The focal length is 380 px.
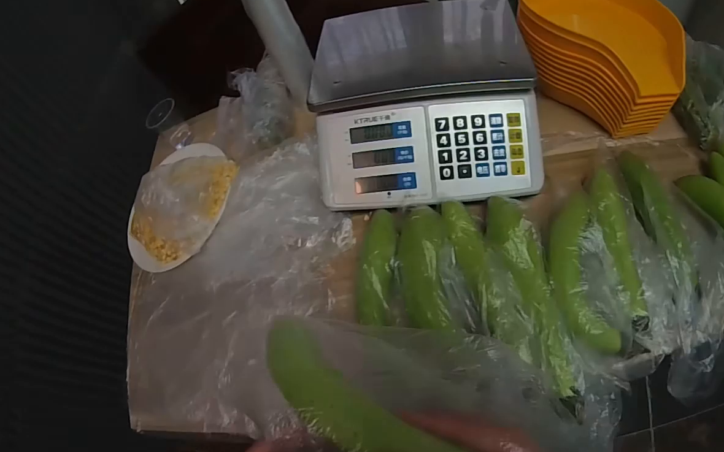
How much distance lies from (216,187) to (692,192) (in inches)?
27.59

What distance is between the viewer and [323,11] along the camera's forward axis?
1.601 meters

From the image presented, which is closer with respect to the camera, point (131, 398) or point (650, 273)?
point (650, 273)

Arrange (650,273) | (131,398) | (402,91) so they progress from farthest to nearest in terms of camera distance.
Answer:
(131,398) → (402,91) → (650,273)

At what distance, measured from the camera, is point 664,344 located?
32.5 cm

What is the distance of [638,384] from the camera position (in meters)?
0.788

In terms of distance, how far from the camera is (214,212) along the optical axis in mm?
563

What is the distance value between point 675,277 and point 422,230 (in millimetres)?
311

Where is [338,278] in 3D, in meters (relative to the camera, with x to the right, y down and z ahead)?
(-0.030, 0.067, 0.479)

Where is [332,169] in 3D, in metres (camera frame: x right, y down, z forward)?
(-0.039, -0.074, 0.487)

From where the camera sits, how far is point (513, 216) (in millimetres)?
401

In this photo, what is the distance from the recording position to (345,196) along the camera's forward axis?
48.7 cm

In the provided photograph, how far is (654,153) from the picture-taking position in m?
0.434

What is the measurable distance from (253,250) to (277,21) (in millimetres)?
329

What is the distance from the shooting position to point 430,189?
0.454 metres

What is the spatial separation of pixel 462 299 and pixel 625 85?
34.4 centimetres

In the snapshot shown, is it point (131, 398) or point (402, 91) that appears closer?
point (402, 91)

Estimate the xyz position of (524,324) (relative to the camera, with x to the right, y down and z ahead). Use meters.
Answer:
(0.164, 0.099, 0.348)

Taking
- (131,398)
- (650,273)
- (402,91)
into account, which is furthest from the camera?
(131,398)

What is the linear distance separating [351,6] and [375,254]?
168.7 centimetres

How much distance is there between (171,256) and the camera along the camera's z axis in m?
0.550

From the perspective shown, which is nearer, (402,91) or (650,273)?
(650,273)

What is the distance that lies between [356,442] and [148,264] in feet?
1.724
